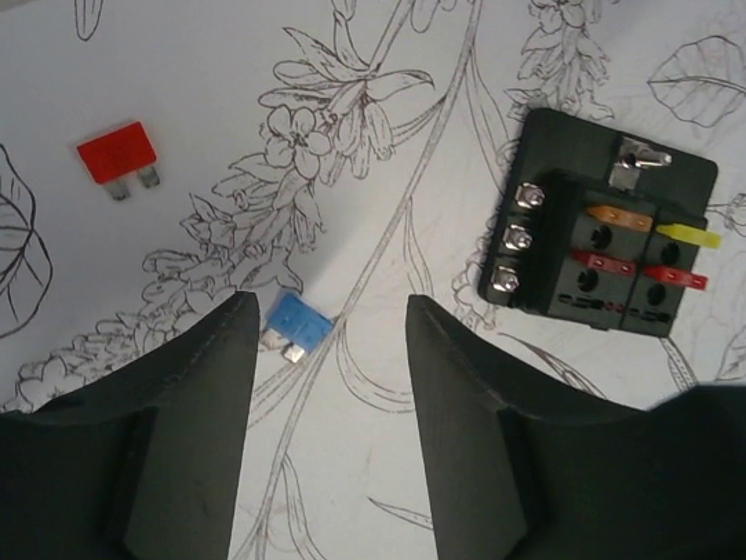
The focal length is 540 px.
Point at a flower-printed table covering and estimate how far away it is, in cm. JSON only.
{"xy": [331, 68], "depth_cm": 16.8}
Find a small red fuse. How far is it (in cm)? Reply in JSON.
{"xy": [120, 153], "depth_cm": 15.5}
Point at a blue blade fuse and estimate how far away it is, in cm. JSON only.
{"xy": [298, 327], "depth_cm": 18.0}
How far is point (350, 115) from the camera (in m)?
0.172
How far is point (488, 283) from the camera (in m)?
0.191
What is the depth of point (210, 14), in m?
0.156
